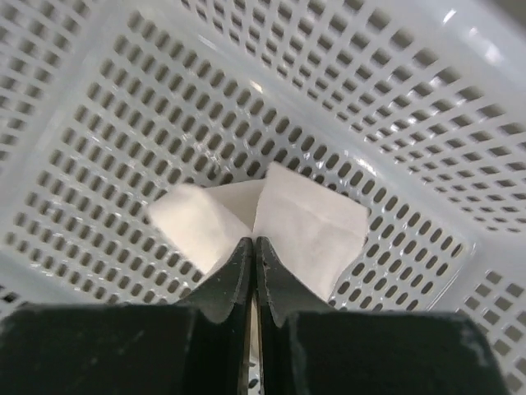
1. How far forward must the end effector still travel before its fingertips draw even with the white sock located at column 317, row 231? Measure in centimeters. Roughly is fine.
Roughly 2 centimeters
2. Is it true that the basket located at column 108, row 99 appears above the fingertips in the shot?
Yes
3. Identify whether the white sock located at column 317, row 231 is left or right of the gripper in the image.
Right
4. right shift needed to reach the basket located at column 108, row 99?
No
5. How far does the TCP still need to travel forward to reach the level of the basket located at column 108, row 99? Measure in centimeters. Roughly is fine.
Roughly 9 centimeters
